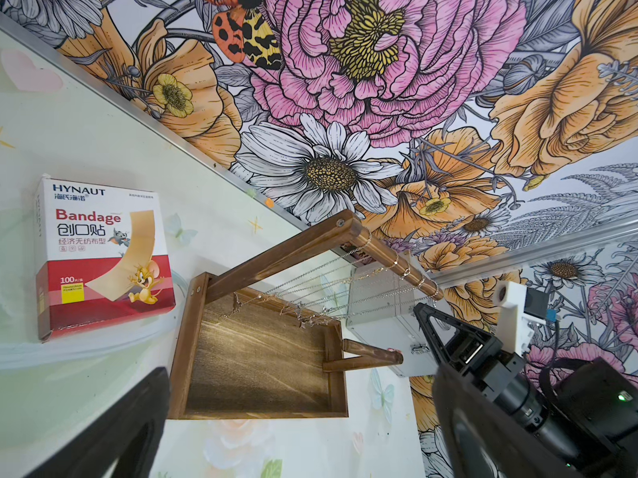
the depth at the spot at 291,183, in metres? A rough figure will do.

~0.54 m

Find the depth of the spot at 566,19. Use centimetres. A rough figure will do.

~33 cm

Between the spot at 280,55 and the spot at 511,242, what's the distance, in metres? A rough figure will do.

~0.73 m

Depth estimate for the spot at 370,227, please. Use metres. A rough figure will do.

~0.67 m

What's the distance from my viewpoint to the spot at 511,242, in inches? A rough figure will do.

~29 in

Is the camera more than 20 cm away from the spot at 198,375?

yep

